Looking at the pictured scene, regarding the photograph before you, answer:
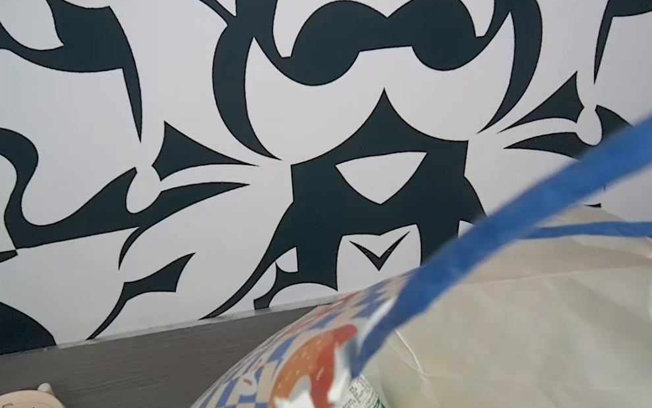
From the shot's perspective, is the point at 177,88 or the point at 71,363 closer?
the point at 177,88

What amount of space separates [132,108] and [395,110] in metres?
0.298

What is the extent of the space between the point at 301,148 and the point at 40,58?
11.08 inches

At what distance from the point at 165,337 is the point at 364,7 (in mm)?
427

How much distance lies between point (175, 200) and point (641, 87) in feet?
2.014

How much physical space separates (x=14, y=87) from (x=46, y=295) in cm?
24.0

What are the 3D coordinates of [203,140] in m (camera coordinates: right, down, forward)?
(-0.140, -0.067, 0.494)

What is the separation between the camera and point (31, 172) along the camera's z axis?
0.461 metres

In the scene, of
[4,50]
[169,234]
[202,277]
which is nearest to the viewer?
[4,50]

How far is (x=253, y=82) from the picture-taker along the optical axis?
19.01 inches

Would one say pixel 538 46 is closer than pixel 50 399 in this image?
No

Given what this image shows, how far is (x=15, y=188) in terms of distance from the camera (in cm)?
46.2

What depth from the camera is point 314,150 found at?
0.534 meters

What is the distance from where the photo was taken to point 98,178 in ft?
1.579

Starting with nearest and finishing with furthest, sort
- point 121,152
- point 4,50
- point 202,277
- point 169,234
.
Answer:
point 4,50
point 121,152
point 169,234
point 202,277

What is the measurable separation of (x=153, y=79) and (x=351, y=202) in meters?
0.272

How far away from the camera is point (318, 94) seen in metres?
0.507

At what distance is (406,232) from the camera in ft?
2.018

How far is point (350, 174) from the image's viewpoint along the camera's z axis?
559 mm

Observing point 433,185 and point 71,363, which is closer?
point 71,363

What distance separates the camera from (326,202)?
1.857 ft

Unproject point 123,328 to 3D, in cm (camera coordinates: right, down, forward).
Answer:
(-27.2, 15.5, 56.5)

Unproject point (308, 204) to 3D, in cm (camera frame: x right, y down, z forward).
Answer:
(-2.3, 0.1, 56.2)
